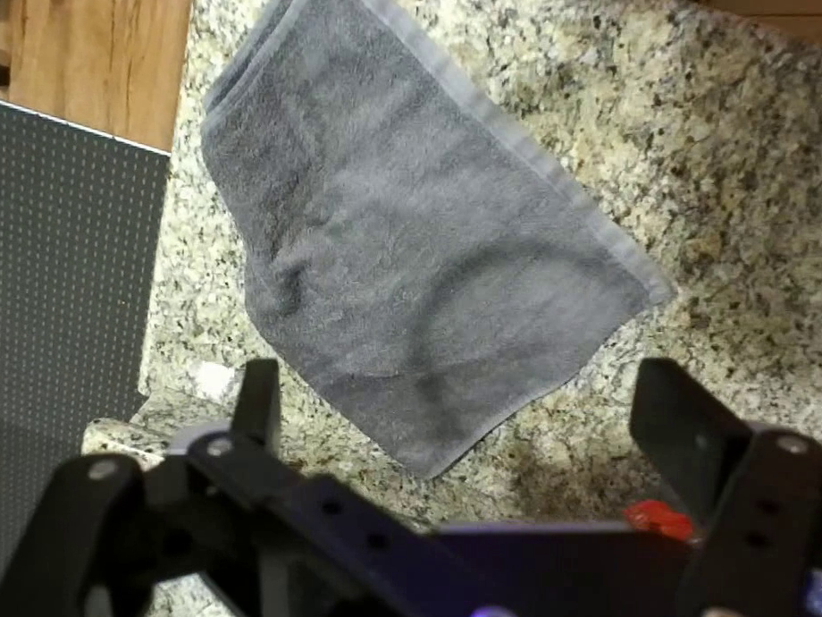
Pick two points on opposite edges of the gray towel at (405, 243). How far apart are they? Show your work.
Actual size ~ 40.4 cm
Edge pixels: (231, 62), (547, 392)
Size in pixels = sqrt((547 - 231)**2 + (392 - 62)**2) = 457 px
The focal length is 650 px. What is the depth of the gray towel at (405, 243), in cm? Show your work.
Distance = focal length * actual size / size in pixels = 650 * 40.4 / 457 = 57.5 cm
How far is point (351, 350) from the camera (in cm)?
61.8
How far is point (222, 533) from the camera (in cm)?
11.6
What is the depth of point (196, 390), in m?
0.705
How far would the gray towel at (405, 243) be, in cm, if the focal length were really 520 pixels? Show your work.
Distance = focal length * actual size / size in pixels = 520 * 40.4 / 457 = 46.0 cm
